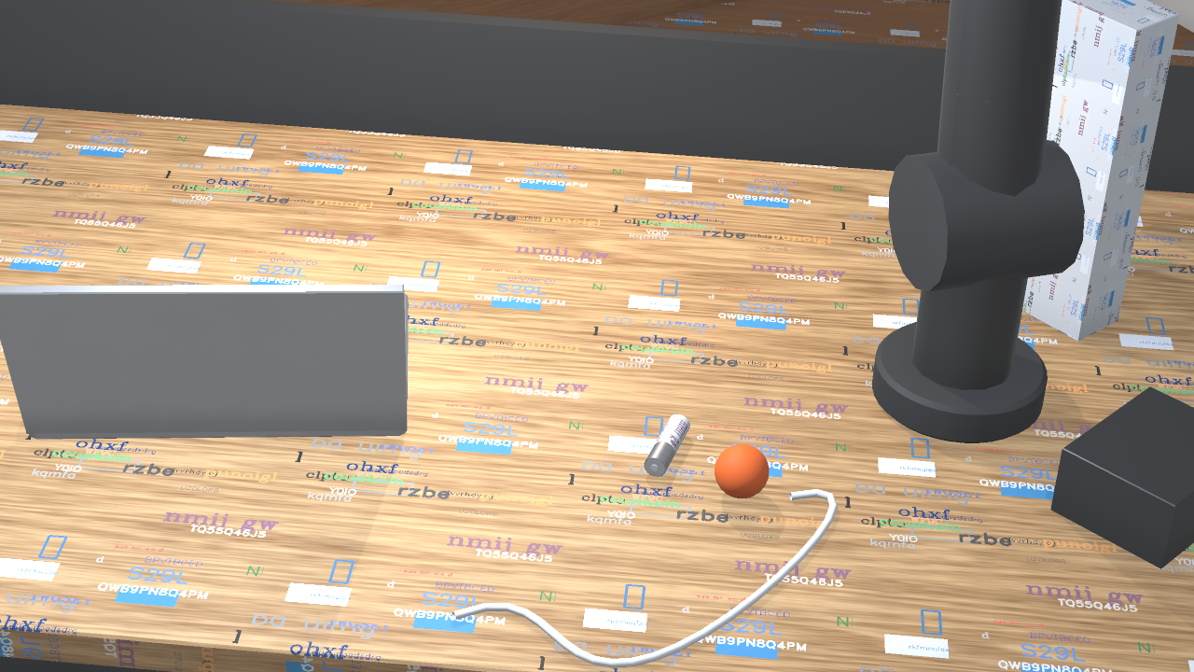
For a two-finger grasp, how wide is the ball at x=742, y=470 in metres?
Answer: 0.04 metres.
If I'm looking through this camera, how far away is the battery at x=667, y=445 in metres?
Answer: 1.73 metres.
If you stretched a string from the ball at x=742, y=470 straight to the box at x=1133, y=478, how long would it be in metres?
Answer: 0.30 metres.
